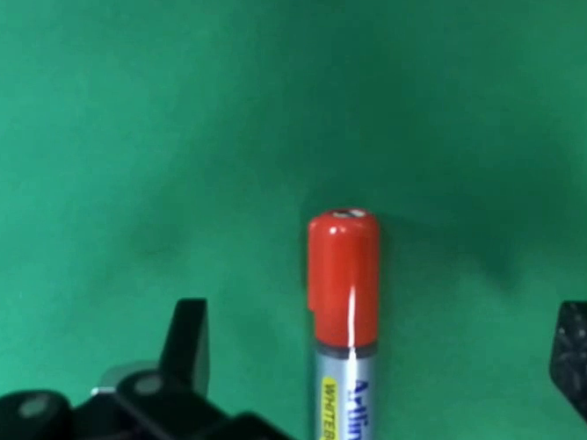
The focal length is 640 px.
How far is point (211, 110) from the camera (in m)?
0.174
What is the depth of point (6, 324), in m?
0.193
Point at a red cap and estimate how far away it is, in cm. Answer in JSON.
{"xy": [344, 228], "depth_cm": 17.4}
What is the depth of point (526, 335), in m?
0.195
